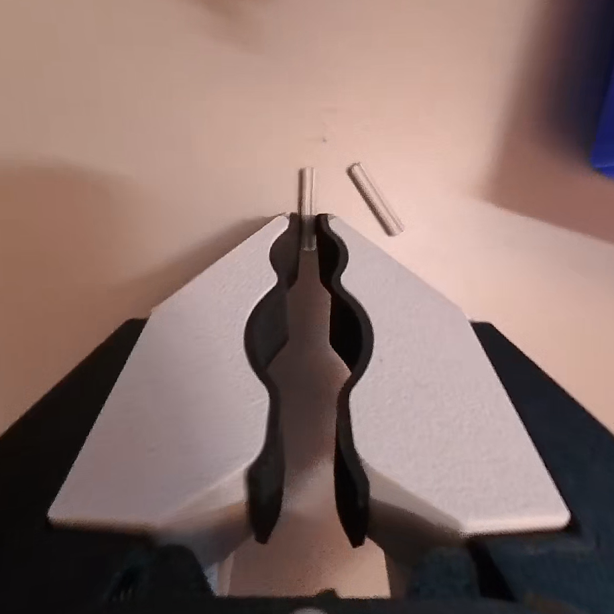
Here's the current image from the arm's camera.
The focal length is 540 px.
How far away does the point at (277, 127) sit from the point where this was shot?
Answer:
Approximately 6.0 in
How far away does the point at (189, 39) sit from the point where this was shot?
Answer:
Approximately 5.7 in
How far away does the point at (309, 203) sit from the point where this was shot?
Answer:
Approximately 6.0 in
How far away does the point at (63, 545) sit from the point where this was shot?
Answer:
Approximately 2.5 in
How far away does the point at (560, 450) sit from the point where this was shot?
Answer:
Approximately 2.9 in
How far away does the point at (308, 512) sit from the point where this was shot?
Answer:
Approximately 6.4 in
